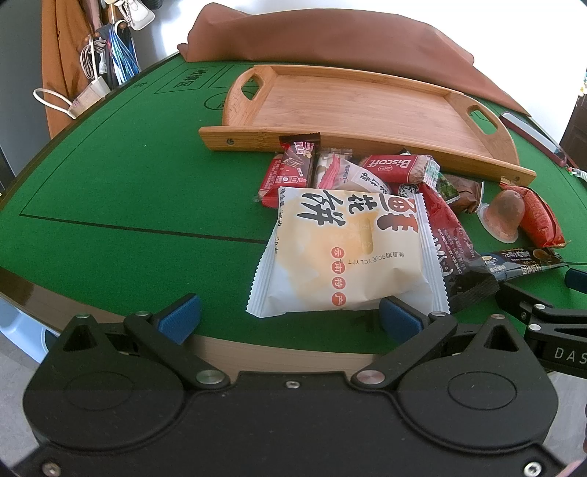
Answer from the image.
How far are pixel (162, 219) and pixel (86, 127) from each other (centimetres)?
34 centimetres.

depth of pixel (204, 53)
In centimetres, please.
54 centimetres.

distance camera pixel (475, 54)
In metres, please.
0.76 metres.

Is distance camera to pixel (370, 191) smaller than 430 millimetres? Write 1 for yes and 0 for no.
1

